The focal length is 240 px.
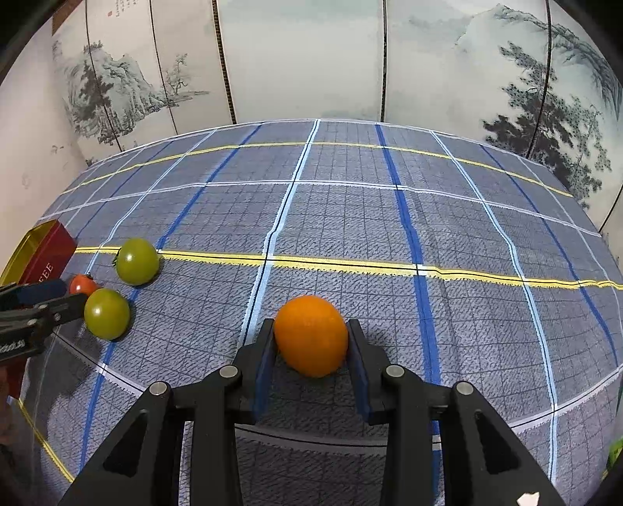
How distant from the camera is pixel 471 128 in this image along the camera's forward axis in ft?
1.66

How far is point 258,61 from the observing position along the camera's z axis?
523 millimetres

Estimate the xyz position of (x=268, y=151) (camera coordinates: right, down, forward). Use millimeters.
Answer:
(-54, -151, 292)

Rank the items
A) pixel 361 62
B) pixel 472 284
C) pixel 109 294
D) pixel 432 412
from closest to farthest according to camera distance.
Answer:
1. pixel 432 412
2. pixel 109 294
3. pixel 472 284
4. pixel 361 62

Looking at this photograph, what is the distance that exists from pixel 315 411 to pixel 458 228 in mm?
180

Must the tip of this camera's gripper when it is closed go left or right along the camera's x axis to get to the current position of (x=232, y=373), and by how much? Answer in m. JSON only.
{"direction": "left", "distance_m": 0.028}

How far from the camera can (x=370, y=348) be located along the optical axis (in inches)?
3.59

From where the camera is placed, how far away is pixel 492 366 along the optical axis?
0.334ft

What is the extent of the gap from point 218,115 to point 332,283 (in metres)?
0.87

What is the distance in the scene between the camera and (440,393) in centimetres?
6.5

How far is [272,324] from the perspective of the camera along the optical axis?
0.363 ft

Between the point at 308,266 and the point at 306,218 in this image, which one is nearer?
the point at 308,266

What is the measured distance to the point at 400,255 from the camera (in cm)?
16.1

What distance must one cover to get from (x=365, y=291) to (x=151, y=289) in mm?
157

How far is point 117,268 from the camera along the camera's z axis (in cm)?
13.9

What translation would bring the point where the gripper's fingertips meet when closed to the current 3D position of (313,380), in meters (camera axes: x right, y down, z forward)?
(0.001, 0.023, -0.017)

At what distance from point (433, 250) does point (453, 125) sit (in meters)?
0.65

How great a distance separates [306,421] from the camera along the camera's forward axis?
0.10 m

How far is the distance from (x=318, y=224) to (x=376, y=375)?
0.440 ft

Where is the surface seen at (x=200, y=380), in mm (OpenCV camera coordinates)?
(-61, 65, 113)

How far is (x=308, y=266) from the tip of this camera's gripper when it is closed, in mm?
48

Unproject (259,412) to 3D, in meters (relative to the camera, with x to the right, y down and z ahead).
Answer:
(-0.016, 0.048, 0.066)

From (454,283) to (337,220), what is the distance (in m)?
0.10

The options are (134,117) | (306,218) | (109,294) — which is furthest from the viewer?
(134,117)

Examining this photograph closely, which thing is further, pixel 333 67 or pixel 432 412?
pixel 333 67

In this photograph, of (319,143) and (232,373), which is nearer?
(232,373)

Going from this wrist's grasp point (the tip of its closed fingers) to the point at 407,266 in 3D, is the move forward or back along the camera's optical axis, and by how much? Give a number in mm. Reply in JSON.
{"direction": "forward", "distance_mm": 26}
